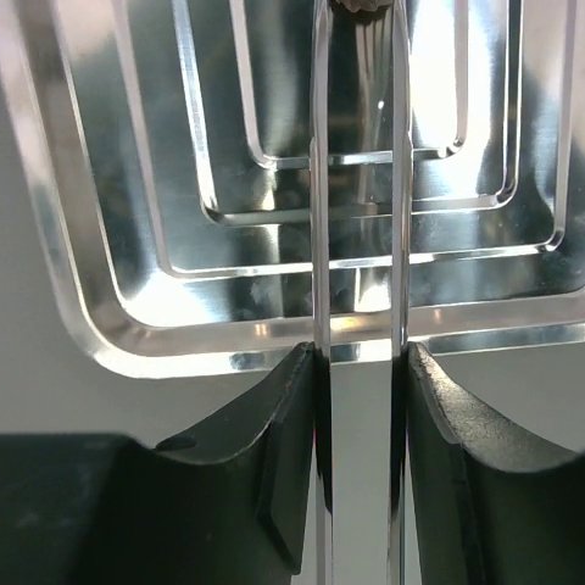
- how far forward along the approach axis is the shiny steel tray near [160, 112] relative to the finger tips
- The shiny steel tray near [160, 112] is 9.2 cm ahead.
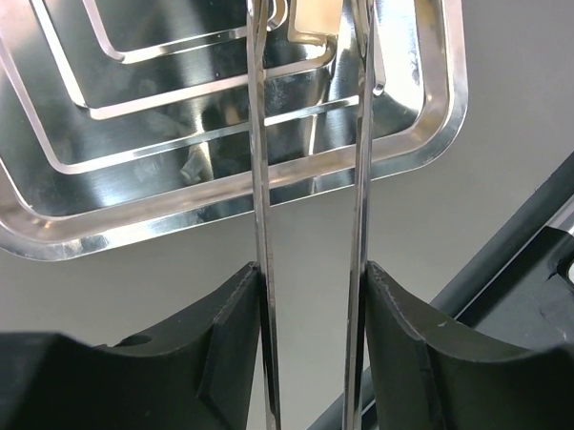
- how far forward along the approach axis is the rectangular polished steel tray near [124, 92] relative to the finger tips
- The rectangular polished steel tray near [124, 92] is 8.1 cm ahead.
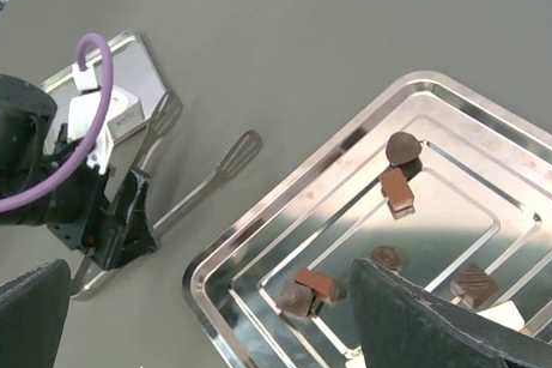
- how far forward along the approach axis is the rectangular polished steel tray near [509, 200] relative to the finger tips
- The rectangular polished steel tray near [509, 200] is 18.2 cm ahead.
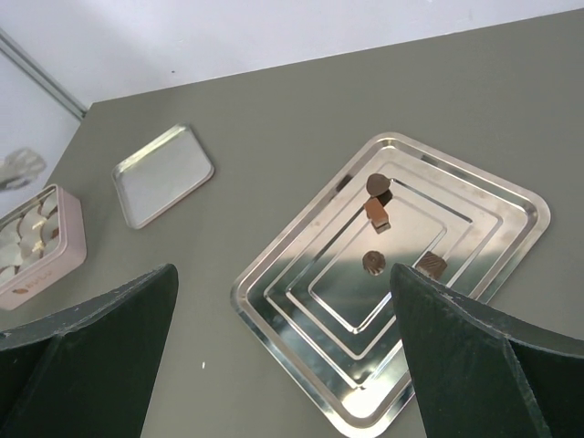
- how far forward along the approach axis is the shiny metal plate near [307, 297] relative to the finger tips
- The shiny metal plate near [307, 297] is 14.2 cm ahead.
